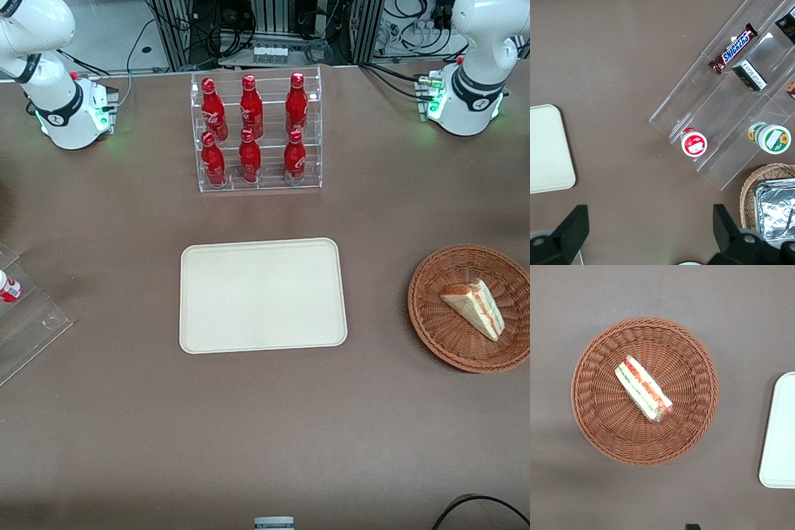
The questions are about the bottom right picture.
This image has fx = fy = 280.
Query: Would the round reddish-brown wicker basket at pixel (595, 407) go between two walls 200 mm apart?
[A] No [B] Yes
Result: A
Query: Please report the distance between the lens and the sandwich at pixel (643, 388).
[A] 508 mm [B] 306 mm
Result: A
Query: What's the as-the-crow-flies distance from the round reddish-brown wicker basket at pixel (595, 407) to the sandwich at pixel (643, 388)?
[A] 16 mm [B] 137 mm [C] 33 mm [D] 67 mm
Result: B
